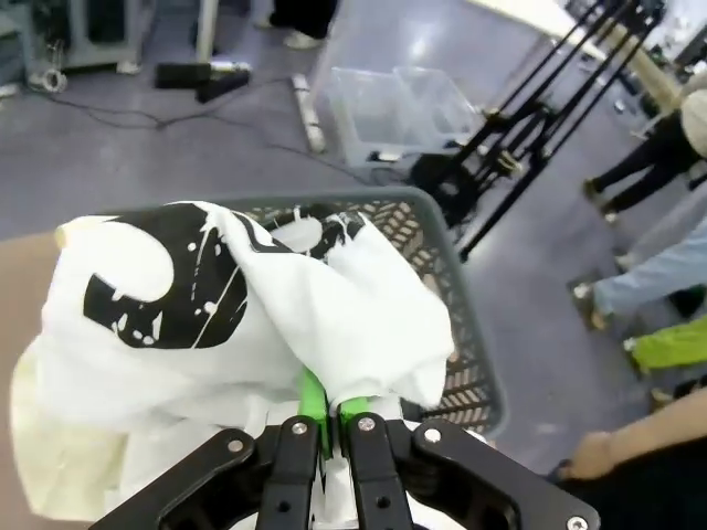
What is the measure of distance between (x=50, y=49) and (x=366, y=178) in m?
1.650

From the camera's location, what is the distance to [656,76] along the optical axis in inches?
100.58

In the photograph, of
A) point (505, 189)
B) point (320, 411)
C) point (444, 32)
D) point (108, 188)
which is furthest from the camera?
point (505, 189)

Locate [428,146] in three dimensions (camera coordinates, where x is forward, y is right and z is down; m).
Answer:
(1.709, 0.329, -0.578)

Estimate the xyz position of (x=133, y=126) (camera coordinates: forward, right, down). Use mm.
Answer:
(1449, -938, -636)

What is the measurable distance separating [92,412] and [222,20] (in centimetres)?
247.5

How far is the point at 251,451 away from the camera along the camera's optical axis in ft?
0.302

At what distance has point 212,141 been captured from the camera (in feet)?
5.048

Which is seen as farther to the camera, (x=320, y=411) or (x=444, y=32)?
(x=444, y=32)

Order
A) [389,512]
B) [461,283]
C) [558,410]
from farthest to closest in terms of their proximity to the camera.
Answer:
1. [558,410]
2. [461,283]
3. [389,512]

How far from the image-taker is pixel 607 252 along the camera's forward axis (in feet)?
6.967

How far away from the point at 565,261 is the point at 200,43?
2109 millimetres

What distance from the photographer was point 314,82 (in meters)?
1.606

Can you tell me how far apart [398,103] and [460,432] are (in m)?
2.028

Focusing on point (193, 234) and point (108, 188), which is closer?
point (193, 234)

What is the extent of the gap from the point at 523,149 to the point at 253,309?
1031 mm

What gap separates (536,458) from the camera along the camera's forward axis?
1374mm

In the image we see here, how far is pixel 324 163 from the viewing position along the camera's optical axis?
1.666m

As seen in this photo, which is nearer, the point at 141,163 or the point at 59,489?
the point at 59,489

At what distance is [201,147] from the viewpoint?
1.508 meters

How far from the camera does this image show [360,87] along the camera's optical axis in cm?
185.7

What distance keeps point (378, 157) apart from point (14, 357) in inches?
61.83

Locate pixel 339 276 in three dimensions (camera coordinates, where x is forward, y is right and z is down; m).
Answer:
(0.138, -0.005, 0.000)
